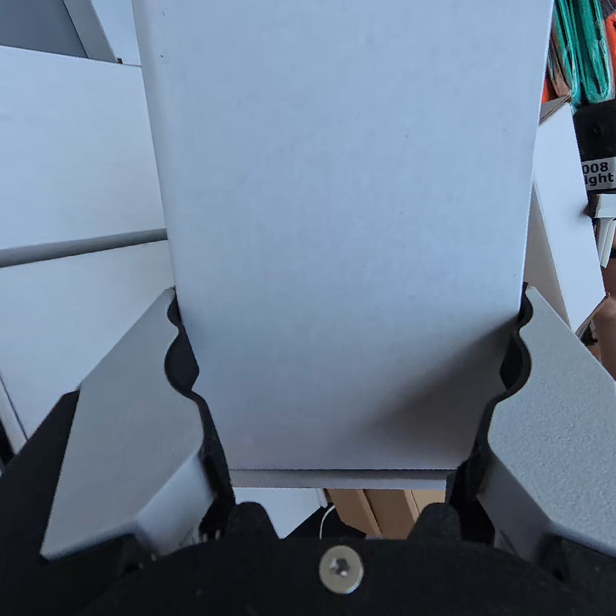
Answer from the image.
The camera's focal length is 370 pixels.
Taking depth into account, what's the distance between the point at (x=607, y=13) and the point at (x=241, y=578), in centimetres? 149.2 cm.
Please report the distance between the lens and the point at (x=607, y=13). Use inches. 36.9 in.
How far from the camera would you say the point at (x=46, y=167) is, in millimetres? 218 mm.
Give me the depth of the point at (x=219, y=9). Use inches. 3.5 in.
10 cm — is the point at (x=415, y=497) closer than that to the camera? No.
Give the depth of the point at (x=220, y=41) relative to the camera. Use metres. 0.092 m.
